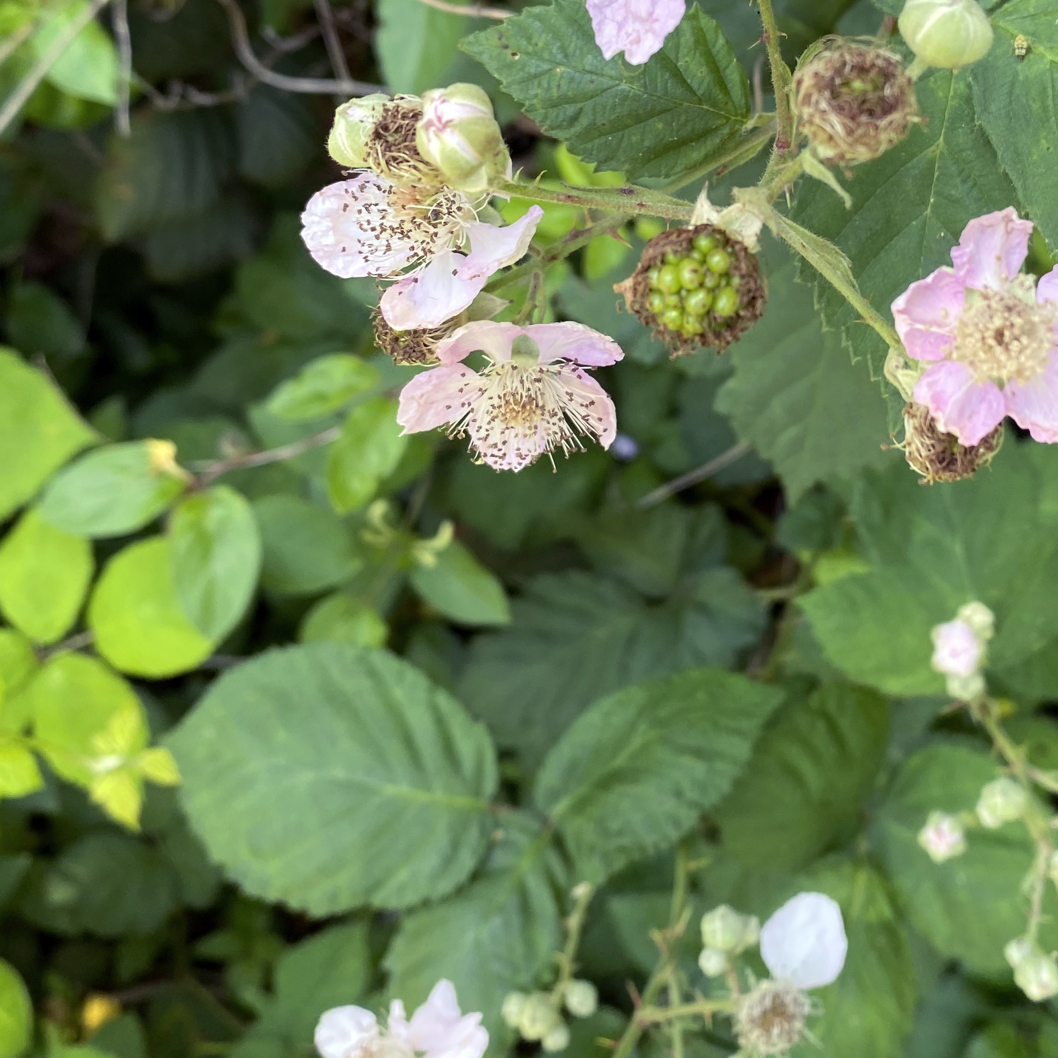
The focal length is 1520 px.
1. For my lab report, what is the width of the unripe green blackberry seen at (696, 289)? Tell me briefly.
Looks like 14mm.
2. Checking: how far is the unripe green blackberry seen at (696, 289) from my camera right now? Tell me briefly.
It's 140mm away.
